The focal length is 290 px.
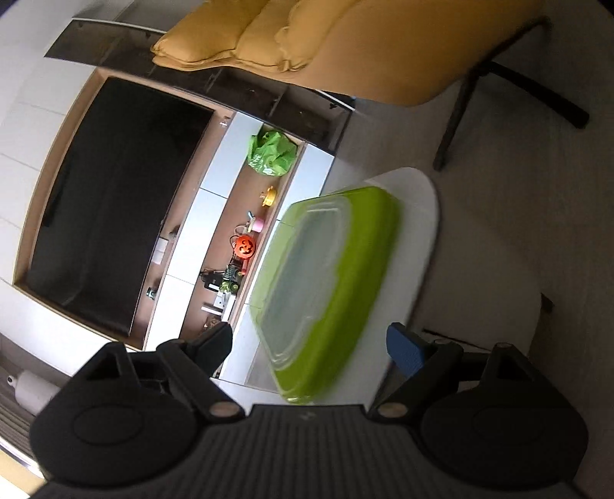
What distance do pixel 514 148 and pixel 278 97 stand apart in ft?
5.215

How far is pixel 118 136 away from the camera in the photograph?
143.2cm

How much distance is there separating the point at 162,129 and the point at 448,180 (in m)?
1.696

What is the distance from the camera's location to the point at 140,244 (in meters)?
1.597

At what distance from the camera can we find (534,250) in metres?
0.459

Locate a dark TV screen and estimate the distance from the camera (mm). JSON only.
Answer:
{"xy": [111, 204], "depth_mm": 1494}

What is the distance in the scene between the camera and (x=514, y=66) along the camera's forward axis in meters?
0.573

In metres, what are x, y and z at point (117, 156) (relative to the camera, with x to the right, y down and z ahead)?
(-1.269, -0.708, 1.456)

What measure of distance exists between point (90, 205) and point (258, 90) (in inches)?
54.93

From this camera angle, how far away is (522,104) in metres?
0.542

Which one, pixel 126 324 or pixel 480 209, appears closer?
pixel 480 209

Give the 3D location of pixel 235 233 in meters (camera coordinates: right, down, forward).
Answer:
(-0.529, -0.215, 1.943)

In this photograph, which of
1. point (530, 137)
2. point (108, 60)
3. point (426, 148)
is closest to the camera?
point (530, 137)

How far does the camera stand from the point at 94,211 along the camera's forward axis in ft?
4.777

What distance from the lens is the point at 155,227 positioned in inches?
63.73

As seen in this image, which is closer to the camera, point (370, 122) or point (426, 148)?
point (426, 148)

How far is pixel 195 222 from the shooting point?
1.610m

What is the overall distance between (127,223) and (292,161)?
1.155 m
